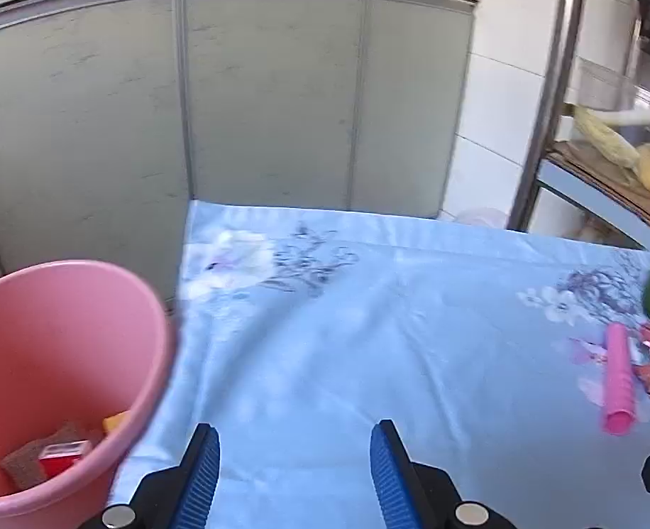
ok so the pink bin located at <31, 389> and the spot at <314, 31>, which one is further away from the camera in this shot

spot at <314, 31>

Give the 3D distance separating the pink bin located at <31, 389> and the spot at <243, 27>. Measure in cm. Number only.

67.5

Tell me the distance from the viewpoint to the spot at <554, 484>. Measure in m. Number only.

0.206

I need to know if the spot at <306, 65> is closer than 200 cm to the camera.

Yes.

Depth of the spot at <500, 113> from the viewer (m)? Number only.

1.055

